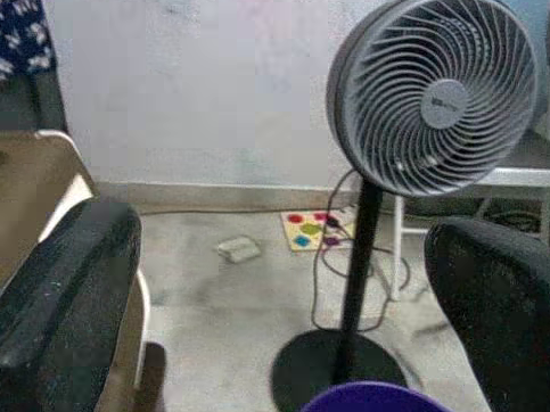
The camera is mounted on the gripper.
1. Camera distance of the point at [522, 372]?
About 0.073 m
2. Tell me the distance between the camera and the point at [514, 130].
About 0.602 m
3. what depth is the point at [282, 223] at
About 1.442 m
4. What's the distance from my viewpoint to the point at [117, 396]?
About 0.346 m
